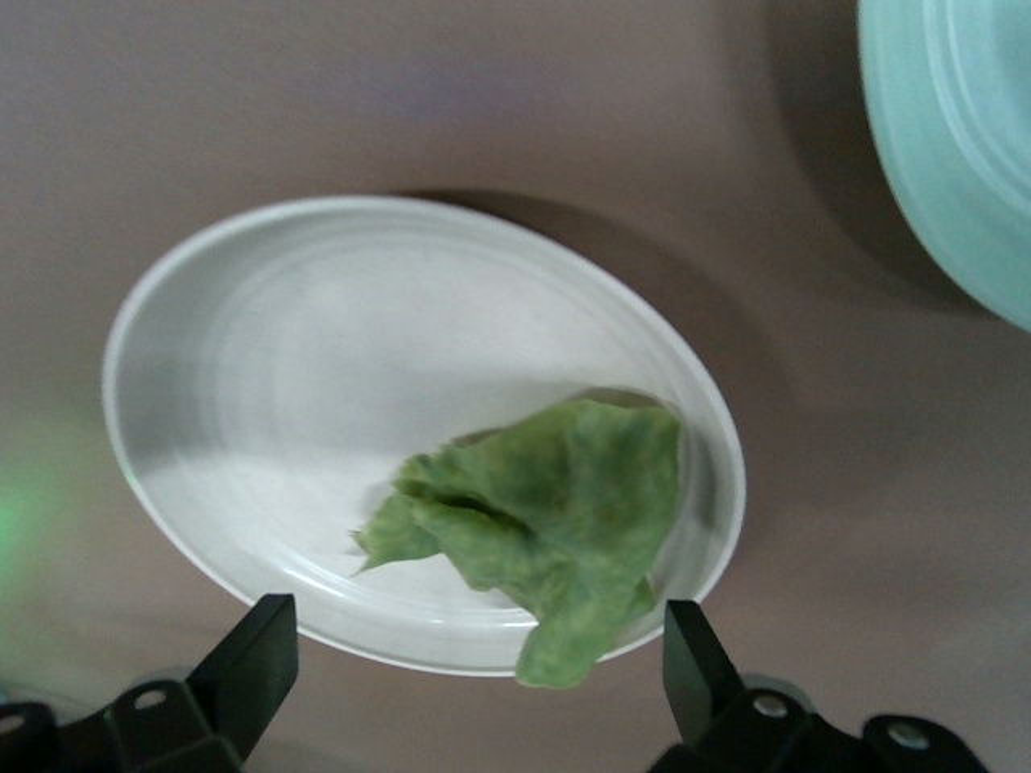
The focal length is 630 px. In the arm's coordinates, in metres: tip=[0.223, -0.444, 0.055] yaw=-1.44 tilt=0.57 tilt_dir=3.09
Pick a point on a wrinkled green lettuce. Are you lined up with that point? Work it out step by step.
Wrinkled green lettuce: pixel (548, 516)
Where the gripper would land: (502, 512)
Offset right in the picture ~ 0.015 m
Offset up in the picture ~ 0.003 m
Picture right, in the arm's axes = (cos(yaw), sin(yaw)) = (cos(-1.44), sin(-1.44)) = (0.130, -0.991)
Picture up, in the arm's axes = (-sin(yaw), cos(yaw)) = (0.991, 0.130)
Move = offset right * picture right + offset up * picture up = 0.015 * (0.130, -0.991) + 0.003 * (0.991, 0.130) = (0.005, -0.014) m
Target = tip + move = (0.223, -0.444) + (0.005, -0.014) = (0.228, -0.458) m
Length of the move = sqrt(0.005**2 + (-0.014)**2) = 0.015 m
Lined up (within 0.02 m)? 0.015 < 0.02, so yes
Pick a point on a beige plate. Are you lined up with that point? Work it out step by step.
Beige plate: pixel (292, 371)
Where the gripper would land: (502, 512)
Offset right in the picture ~ -0.069 m
Offset up in the picture ~ 0.036 m
Picture right, in the arm's axes = (cos(yaw), sin(yaw)) = (cos(-1.44), sin(-1.44)) = (0.130, -0.991)
Picture up, in the arm's axes = (-sin(yaw), cos(yaw)) = (0.991, 0.130)
Move = offset right * picture right + offset up * picture up = -0.069 * (0.130, -0.991) + 0.036 * (0.991, 0.130) = (0.027, 0.073) m
Target = tip + move = (0.223, -0.444) + (0.027, 0.073) = (0.250, -0.371) m
Length of the move = sqrt(0.027**2 + 0.073**2) = 0.078 m
Lined up (within 0.02 m)? 0.078 >= 0.02, so no
